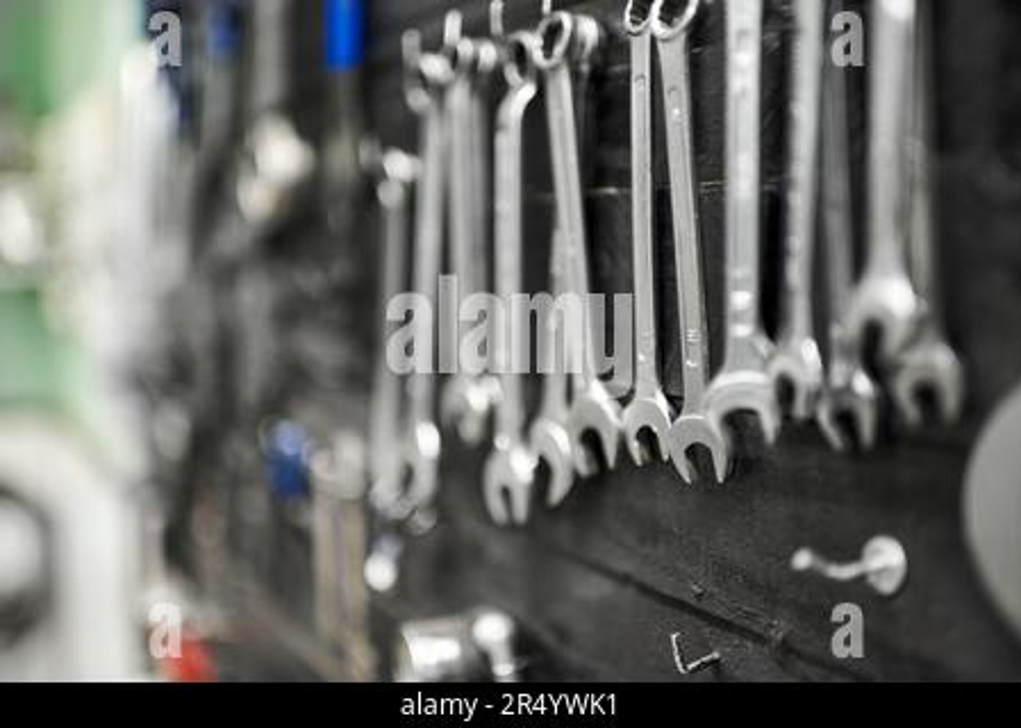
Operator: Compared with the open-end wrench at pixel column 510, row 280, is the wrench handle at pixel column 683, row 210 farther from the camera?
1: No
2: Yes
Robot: 1
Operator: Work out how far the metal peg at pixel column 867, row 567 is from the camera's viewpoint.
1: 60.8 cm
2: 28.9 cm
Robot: 1
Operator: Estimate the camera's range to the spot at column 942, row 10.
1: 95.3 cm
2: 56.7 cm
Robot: 2
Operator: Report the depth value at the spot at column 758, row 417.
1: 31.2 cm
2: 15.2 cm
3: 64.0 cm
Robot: 3
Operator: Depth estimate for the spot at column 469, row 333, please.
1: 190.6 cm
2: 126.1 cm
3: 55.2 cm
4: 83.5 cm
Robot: 4
